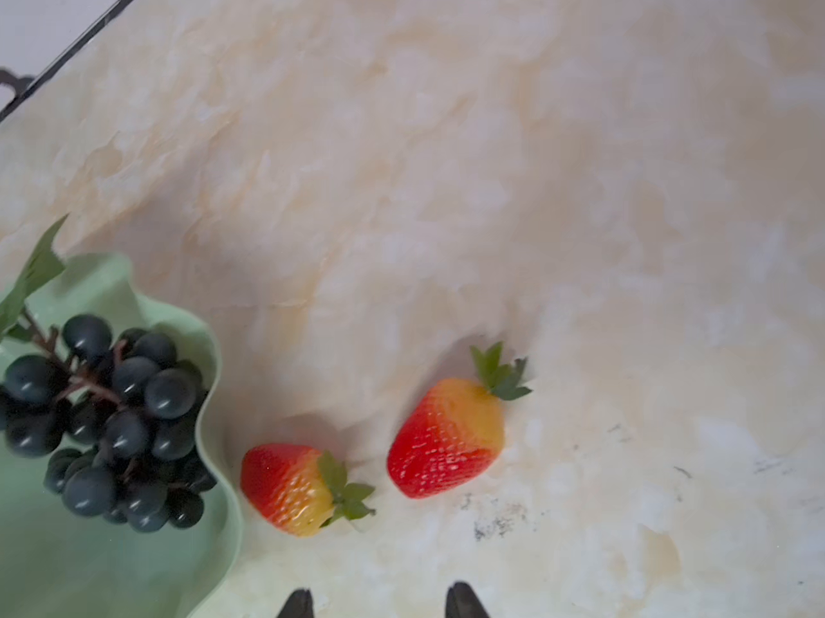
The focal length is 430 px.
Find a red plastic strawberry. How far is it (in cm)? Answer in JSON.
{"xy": [449, 440], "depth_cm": 18.0}
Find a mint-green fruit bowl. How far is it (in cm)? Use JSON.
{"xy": [55, 601], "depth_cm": 26.0}
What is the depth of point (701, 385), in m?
0.178
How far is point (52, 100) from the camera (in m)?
0.347
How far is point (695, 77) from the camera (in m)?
0.190
